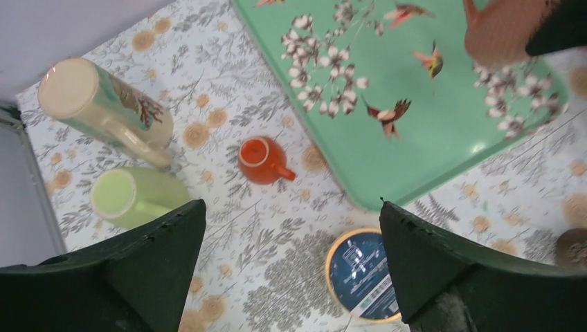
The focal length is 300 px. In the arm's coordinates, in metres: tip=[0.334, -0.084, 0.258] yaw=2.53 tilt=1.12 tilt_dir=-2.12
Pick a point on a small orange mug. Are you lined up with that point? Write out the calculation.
Small orange mug: at (262, 153)
Where the gripper would land if lowered straight down: (319, 229)
Error right in the picture ≈ -0.066 m
Error up in the picture ≈ 0.089 m
Picture right, in the arm's axes = (cos(yaw), sin(yaw)) = (cos(2.53), sin(2.53)) = (-0.819, 0.574)
Picture up, in the arm's axes = (-sin(yaw), cos(yaw)) = (-0.574, -0.819)
Move = error right * picture right + error up * picture up = -0.066 * (-0.819, 0.574) + 0.089 * (-0.574, -0.819) = (0.003, -0.111) m
New position = tip + move = (0.334, -0.084) + (0.003, -0.111) = (0.337, -0.195) m
Distance to move = sqrt(0.003^2 + (-0.111)^2) = 0.111 m
Lined up (within 0.02 m)? 0.111 >= 0.02, so no
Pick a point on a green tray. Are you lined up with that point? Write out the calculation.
Green tray: at (322, 38)
Where the gripper would land if lowered straight down: (319, 229)
Error right in the picture ≈ 0.011 m
Error up in the picture ≈ 0.280 m
Picture right, in the arm's axes = (cos(yaw), sin(yaw)) = (cos(2.53), sin(2.53)) = (-0.819, 0.574)
Picture up, in the arm's axes = (-sin(yaw), cos(yaw)) = (-0.574, -0.819)
Move = error right * picture right + error up * picture up = 0.011 * (-0.819, 0.574) + 0.280 * (-0.574, -0.819) = (-0.170, -0.223) m
New position = tip + move = (0.334, -0.084) + (-0.170, -0.223) = (0.164, -0.307) m
Distance to move = sqrt((-0.170)^2 + (-0.223)^2) = 0.280 m
Lined up (within 0.02 m)? 0.280 >= 0.02, so no
